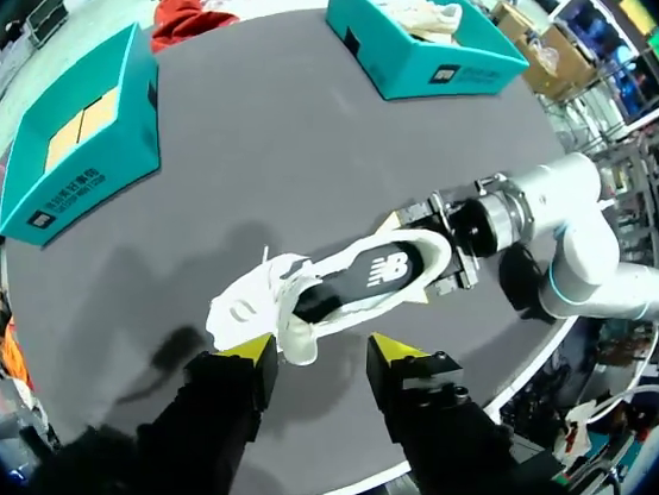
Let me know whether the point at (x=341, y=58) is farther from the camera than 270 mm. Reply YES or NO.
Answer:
YES
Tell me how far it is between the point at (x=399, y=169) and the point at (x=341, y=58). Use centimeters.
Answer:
Approximately 26.4 cm
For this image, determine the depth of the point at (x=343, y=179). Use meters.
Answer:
Approximately 0.360 m
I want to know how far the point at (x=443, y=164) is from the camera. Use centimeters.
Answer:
Approximately 38.8 cm
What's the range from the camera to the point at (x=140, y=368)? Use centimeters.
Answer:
Approximately 27.8 cm
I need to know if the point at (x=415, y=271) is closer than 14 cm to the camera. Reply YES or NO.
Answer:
NO
